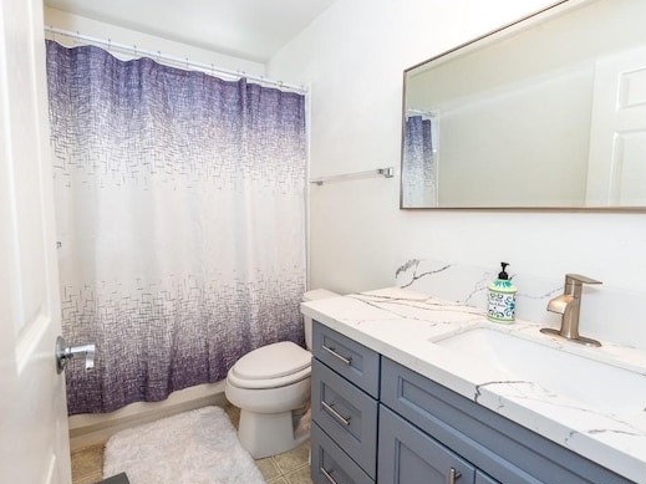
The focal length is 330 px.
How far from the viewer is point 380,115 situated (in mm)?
1611

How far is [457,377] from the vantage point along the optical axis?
0.76 m

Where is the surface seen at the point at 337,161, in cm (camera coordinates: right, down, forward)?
(8, -47, 190)

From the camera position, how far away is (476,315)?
119cm

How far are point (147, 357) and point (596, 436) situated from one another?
183 centimetres

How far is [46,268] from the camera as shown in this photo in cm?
58

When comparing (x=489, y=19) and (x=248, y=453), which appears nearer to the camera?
(x=489, y=19)

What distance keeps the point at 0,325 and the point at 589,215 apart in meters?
1.34

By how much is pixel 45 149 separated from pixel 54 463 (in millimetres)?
610

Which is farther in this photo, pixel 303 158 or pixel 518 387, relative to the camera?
pixel 303 158

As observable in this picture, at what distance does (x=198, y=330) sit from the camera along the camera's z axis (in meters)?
1.85

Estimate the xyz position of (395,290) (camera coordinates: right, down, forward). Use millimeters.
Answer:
(324, 221, 1521)

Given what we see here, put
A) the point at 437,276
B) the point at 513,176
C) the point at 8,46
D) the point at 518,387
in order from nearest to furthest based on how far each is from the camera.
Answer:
the point at 8,46
the point at 518,387
the point at 513,176
the point at 437,276

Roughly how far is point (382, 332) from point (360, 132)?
1124mm

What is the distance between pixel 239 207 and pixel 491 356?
147 centimetres

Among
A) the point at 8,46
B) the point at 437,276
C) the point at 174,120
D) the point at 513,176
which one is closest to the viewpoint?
the point at 8,46

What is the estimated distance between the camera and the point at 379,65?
160 centimetres

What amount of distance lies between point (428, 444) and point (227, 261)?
142 centimetres

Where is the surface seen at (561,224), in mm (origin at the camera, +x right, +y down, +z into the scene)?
(736, -55, 1064)

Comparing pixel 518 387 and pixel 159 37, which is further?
pixel 159 37

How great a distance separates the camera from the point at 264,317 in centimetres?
206

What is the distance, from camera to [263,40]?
2.14 metres

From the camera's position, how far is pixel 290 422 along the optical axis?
168 centimetres
